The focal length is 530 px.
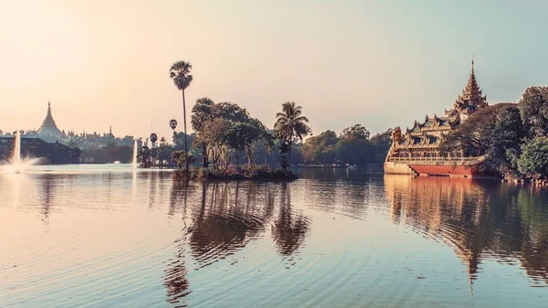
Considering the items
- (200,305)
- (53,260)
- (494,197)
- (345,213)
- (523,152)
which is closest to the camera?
(200,305)

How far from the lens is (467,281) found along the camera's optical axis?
15398mm

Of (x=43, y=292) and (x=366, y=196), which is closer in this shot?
(x=43, y=292)

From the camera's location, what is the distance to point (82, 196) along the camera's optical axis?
4166 cm

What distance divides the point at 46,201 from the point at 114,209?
732 cm

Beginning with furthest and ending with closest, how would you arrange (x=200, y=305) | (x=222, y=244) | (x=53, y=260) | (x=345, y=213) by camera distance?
(x=345, y=213)
(x=222, y=244)
(x=53, y=260)
(x=200, y=305)

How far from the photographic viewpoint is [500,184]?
7200 centimetres

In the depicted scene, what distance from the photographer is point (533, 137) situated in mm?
79375

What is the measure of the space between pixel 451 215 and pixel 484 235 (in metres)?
8.19

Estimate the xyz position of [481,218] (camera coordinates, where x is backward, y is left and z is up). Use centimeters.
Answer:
(-3031, -1187, -370)

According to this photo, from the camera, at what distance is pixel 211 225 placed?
25781mm

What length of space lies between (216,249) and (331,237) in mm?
5735

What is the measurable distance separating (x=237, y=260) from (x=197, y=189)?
34.8 m

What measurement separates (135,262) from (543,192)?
50179mm

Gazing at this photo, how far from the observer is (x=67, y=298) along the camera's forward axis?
12.8 metres

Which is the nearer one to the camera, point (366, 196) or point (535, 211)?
point (535, 211)

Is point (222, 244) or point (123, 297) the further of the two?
point (222, 244)

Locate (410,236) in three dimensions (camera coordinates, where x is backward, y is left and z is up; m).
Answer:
(-23.53, -6.06, -3.65)

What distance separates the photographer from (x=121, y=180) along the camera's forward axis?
69500 mm

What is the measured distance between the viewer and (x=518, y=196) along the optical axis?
49.2 m

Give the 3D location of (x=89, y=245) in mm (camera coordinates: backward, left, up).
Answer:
(-19938, 6915, -3432)

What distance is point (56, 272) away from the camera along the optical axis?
1545 cm

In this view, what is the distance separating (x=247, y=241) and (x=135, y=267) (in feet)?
19.4
